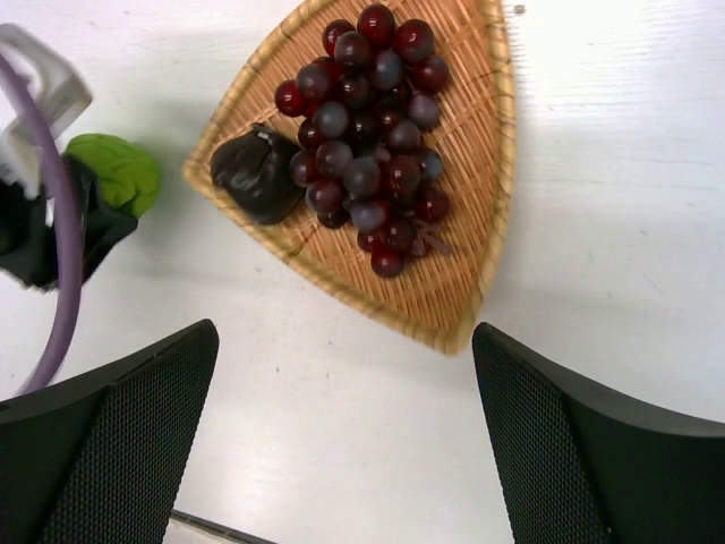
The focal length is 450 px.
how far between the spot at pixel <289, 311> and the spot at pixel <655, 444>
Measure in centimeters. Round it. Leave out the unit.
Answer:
32
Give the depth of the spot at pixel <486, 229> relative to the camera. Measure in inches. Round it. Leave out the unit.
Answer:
10
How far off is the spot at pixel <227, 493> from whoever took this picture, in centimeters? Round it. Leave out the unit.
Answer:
47
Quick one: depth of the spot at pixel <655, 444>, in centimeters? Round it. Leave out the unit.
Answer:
6
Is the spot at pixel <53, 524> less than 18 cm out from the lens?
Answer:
yes
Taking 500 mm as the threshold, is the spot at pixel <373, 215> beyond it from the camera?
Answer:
no
